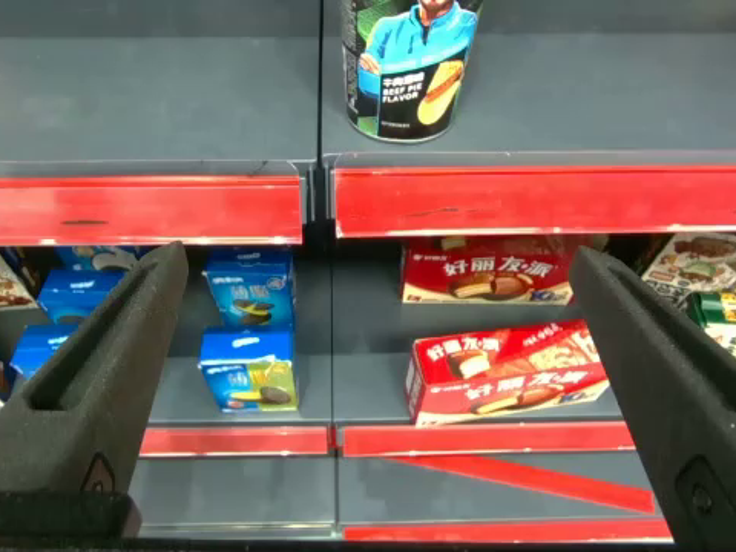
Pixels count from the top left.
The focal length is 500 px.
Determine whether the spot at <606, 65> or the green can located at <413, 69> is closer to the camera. green can located at <413, 69>
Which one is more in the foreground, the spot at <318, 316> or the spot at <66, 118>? spot at <66, 118>
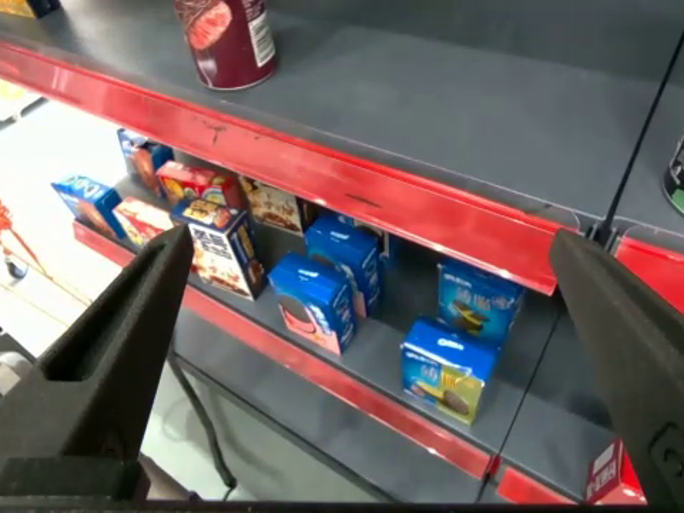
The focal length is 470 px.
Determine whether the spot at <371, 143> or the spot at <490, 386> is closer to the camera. spot at <371, 143>
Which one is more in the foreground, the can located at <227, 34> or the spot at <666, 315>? spot at <666, 315>
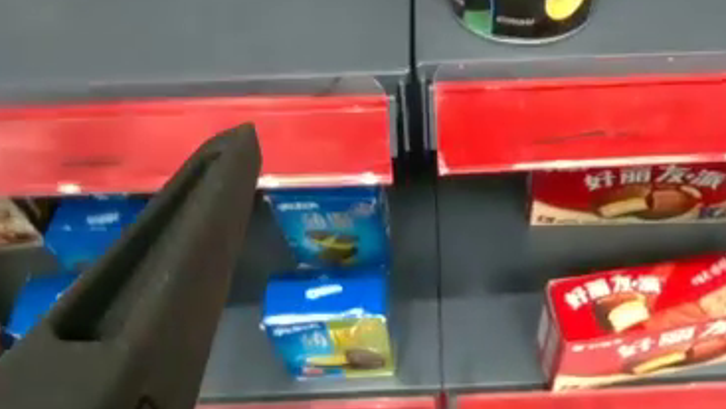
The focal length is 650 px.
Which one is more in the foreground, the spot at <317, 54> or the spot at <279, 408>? spot at <317, 54>
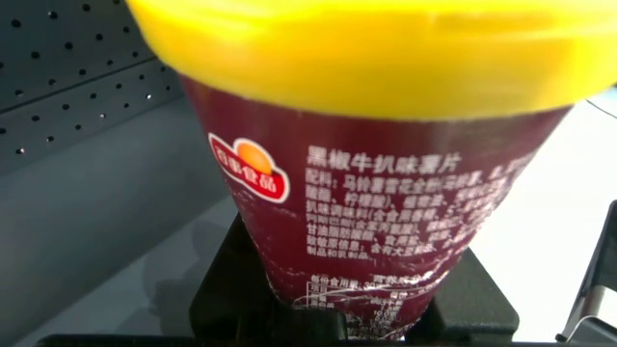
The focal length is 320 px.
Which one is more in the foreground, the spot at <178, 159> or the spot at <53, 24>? spot at <53, 24>
